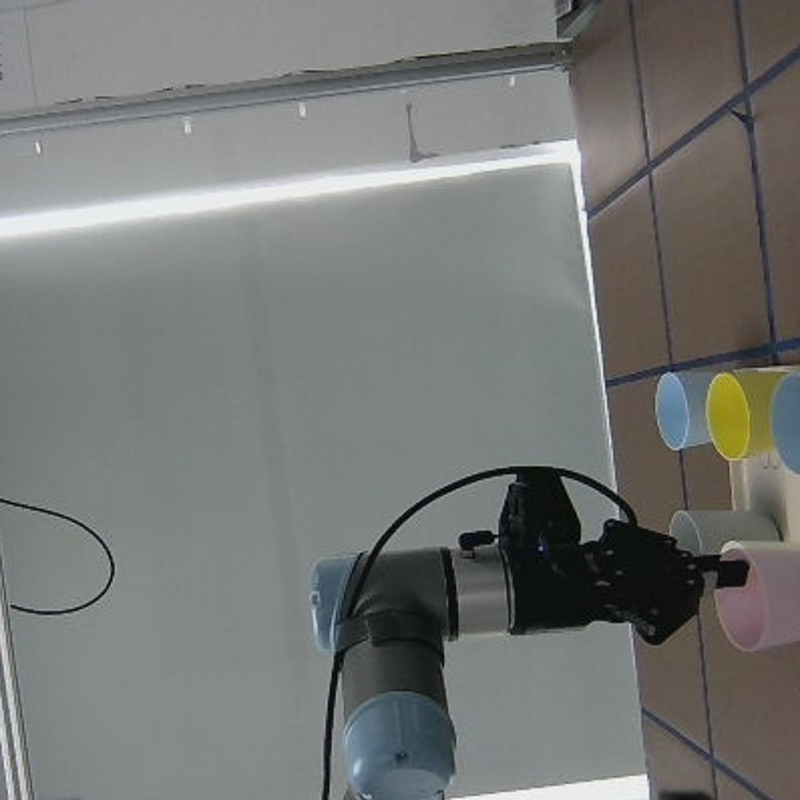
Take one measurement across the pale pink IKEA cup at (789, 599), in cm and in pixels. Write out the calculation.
True span ≈ 8.3 cm
Edges: (789, 543), (789, 642)
Span in the image = 642 - 543 = 99 px
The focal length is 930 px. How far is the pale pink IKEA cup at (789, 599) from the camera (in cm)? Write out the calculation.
Depth = focal length · true span / span in the image = 930 · 8.3 / 99 = 78.0 cm
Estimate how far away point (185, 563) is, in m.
2.227
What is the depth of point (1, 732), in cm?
139.2
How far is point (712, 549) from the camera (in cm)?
89.6
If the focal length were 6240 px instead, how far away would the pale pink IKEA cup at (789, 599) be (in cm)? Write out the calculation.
Depth = focal length · true span / span in the image = 6240 · 8.3 / 99 = 523.2 cm
